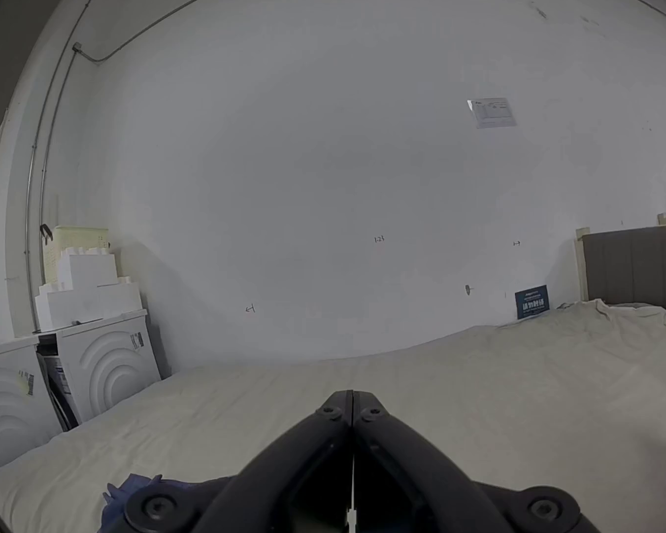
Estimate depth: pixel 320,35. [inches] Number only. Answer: 46.8
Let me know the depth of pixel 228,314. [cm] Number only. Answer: 129.1
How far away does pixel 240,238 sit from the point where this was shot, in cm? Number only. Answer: 127.5
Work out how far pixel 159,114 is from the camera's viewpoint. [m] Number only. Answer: 1.378
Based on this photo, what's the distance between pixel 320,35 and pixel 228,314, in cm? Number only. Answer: 155.3
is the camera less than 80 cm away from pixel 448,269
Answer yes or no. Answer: No
